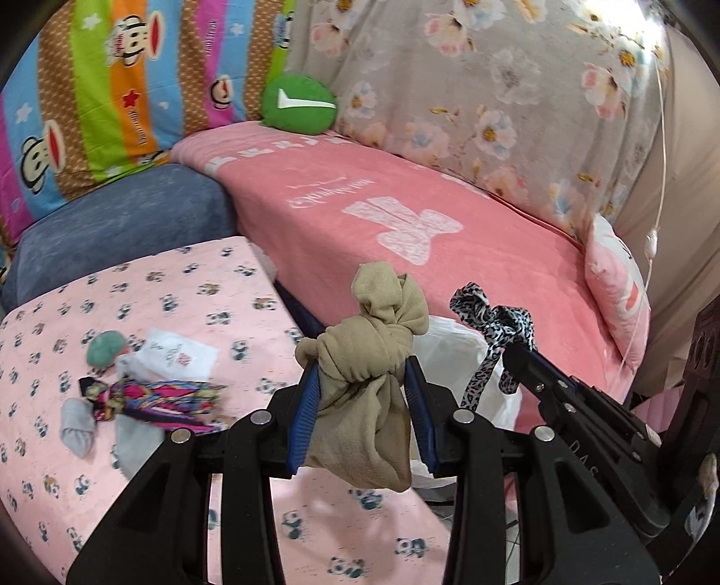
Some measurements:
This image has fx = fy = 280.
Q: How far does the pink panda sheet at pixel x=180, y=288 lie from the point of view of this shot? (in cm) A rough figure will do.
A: about 39 cm
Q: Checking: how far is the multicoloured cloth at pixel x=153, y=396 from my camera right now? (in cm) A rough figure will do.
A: about 20 cm
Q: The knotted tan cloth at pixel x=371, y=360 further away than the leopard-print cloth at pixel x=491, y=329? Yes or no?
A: no
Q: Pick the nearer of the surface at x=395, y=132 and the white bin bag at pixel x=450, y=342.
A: the white bin bag at pixel x=450, y=342
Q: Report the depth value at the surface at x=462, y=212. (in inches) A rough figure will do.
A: about 29 in
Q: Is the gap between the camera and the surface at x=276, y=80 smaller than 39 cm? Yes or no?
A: no
